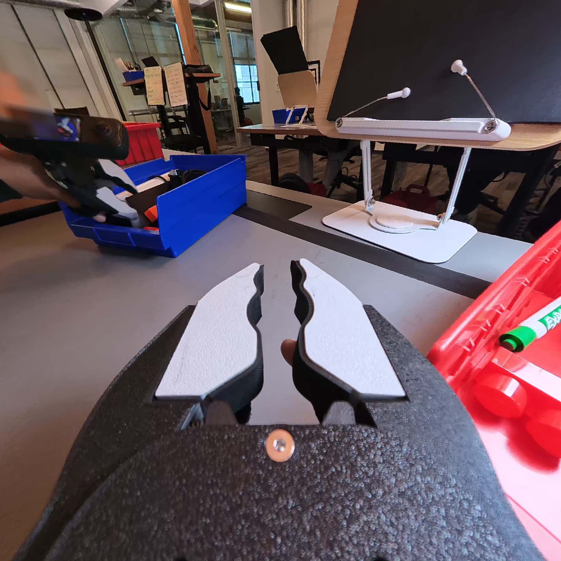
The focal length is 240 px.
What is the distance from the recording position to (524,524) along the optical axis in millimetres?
97

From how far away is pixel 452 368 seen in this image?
142 mm

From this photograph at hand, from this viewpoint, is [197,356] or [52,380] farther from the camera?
[52,380]

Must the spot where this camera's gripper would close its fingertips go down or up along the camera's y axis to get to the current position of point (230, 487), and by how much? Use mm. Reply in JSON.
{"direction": "down", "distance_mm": 47}

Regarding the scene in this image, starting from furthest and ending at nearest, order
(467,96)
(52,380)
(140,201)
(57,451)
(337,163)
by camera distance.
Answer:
(337,163), (140,201), (467,96), (52,380), (57,451)

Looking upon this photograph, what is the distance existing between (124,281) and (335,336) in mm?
361

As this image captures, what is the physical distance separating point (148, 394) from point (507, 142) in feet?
1.244

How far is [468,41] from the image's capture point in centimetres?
26.0

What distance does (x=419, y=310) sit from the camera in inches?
10.41

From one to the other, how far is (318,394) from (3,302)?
1.519 feet

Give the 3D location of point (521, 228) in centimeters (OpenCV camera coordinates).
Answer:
(185.9, -40.2, 181.4)

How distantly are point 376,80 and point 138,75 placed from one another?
157.59 inches

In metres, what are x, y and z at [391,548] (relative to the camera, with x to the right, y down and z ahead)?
(0.018, 0.043, 0.037)

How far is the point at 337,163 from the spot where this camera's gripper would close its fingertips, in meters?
2.250

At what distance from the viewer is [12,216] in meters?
0.567

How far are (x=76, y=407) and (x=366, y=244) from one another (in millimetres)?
402

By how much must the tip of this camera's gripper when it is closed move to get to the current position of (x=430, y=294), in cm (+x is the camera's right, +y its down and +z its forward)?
(18.1, 2.6, 14.0)

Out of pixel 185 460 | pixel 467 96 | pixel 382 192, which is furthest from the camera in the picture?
pixel 382 192

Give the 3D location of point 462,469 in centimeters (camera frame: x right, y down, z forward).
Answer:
(3.8, 3.9, 4.9)

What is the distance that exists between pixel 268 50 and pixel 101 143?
1999 millimetres

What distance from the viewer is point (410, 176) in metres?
2.994

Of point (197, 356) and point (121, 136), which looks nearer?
point (197, 356)

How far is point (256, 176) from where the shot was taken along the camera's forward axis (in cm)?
352.7

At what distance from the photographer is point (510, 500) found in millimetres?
102

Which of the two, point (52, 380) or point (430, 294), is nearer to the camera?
point (52, 380)

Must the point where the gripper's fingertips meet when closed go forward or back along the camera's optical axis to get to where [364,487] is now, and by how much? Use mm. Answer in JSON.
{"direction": "back", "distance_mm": 100}

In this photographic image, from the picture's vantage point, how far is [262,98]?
14.791 feet
